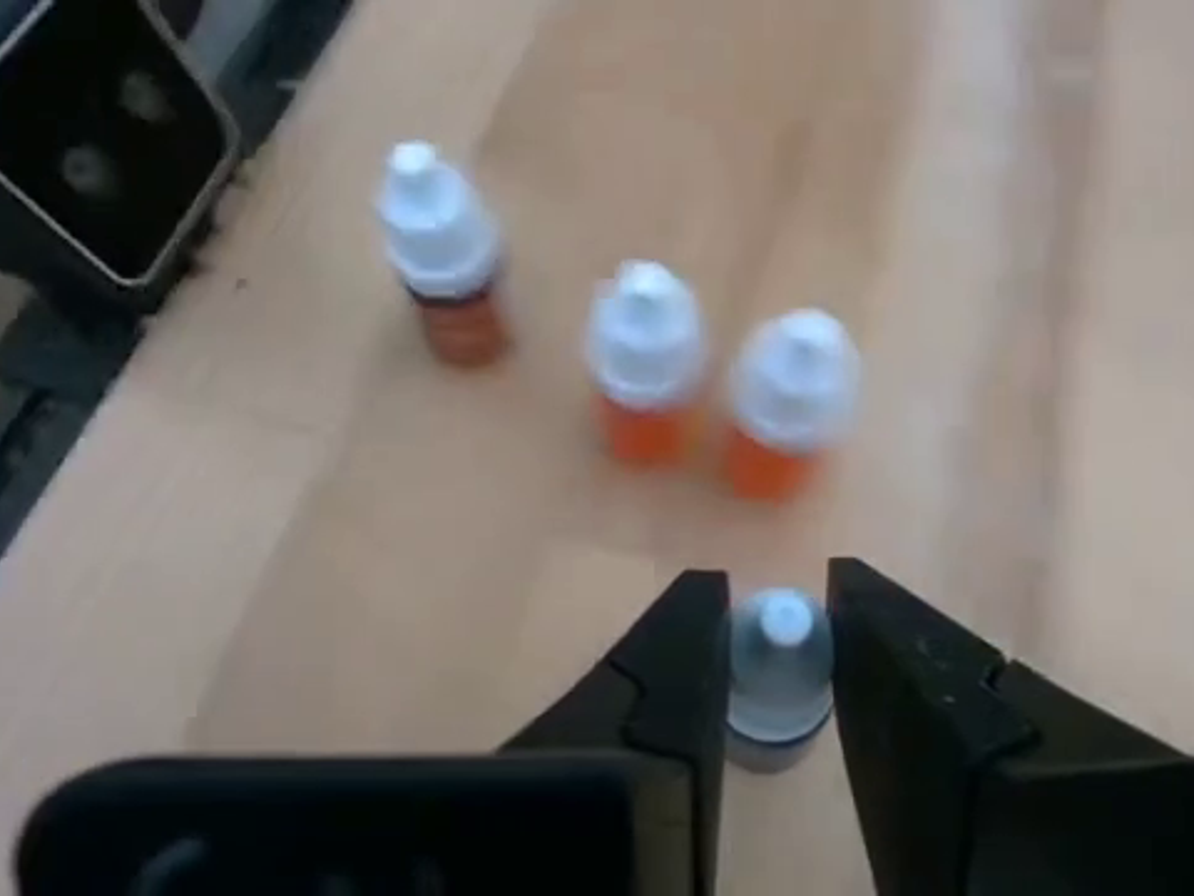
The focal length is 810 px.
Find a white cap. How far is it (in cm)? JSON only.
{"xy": [647, 332], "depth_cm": 11.9}
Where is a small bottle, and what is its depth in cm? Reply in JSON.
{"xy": [441, 235], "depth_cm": 12.7}
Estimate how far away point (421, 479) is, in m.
0.151
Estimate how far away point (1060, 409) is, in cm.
16.4
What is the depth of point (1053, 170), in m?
0.189
